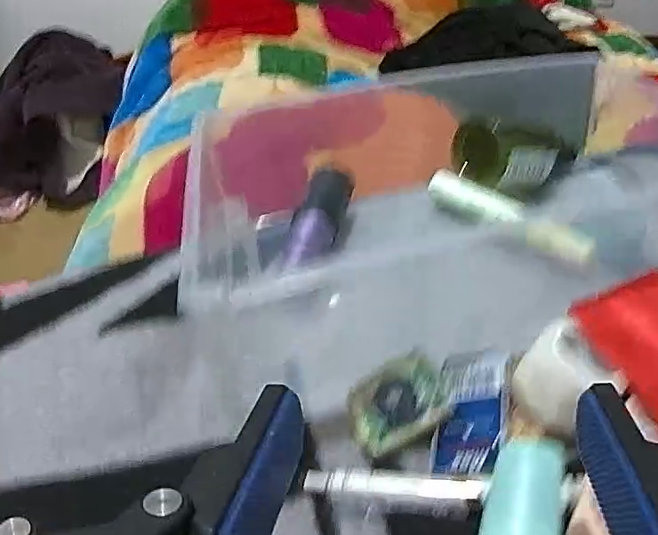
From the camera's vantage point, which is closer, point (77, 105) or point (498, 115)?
point (498, 115)

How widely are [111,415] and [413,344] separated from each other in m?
0.137

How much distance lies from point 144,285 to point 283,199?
0.097m

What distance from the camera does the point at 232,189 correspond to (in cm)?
31.7

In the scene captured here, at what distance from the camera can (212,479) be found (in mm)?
86

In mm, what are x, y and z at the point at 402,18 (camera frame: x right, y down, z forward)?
(107, -406, 822)

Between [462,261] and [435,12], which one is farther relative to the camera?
[435,12]

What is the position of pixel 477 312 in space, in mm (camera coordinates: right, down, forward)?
(55, 17, 197)

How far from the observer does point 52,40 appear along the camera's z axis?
896 mm

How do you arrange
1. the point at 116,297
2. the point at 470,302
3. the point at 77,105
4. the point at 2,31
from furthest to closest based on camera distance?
the point at 2,31, the point at 77,105, the point at 116,297, the point at 470,302

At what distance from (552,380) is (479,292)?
41 millimetres

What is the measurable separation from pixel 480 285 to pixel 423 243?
0.100 ft

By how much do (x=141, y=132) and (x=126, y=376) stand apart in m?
0.541

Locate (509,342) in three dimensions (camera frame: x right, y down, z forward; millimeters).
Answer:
(73, 31, 212)

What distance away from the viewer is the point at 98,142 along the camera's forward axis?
871mm

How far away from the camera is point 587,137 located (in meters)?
0.338

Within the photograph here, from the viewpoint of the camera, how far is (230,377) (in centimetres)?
18.8

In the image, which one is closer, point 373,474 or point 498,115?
point 373,474

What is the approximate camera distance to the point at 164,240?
444 mm

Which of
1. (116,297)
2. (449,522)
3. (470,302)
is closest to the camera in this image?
(449,522)

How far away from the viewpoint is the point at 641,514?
0.067 m

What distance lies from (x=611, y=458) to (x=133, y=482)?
0.180 metres

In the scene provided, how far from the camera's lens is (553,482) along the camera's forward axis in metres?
0.151
